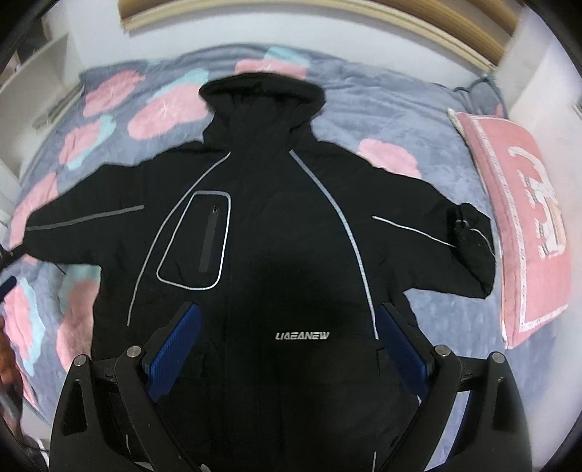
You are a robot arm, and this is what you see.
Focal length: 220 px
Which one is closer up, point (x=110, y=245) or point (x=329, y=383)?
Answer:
Point (x=329, y=383).
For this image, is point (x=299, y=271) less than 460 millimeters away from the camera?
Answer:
Yes.
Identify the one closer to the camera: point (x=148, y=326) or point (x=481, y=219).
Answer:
Point (x=148, y=326).
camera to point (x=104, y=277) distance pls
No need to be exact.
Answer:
Approximately 281 millimeters.
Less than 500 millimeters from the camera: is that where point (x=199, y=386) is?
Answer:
Yes.
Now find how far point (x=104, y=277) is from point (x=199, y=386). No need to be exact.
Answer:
Approximately 239 millimeters.
